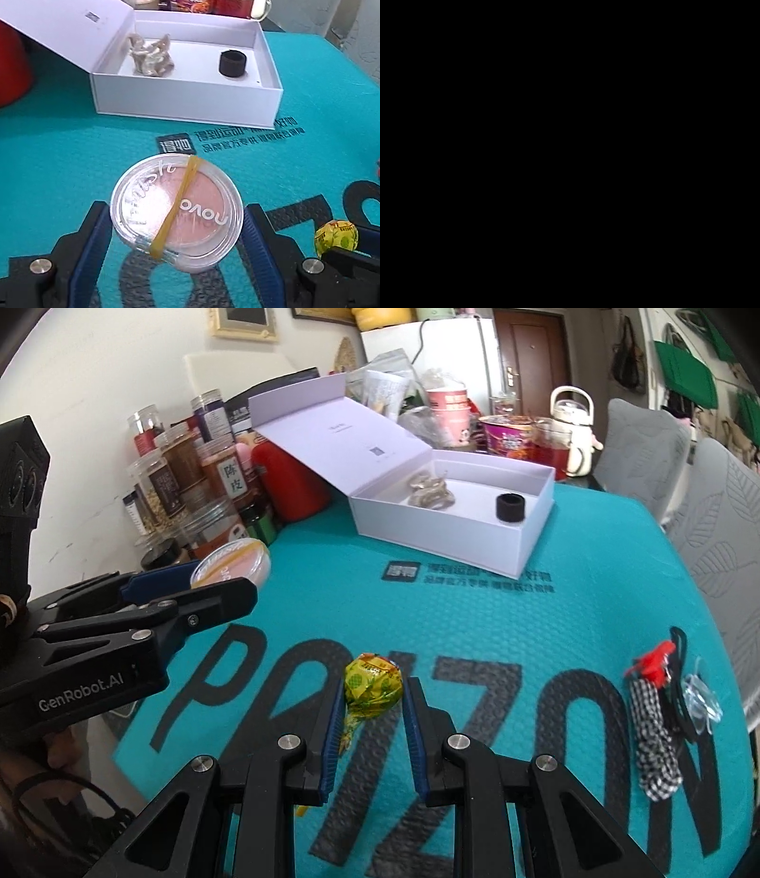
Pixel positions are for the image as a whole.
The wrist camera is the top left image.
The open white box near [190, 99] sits 33 cm from the camera.
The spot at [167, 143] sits 33 cm from the camera.
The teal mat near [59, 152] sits 31 cm from the camera.
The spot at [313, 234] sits 25 cm from the camera.
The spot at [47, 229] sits 24 cm from the camera.
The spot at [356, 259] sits 13 cm from the camera.
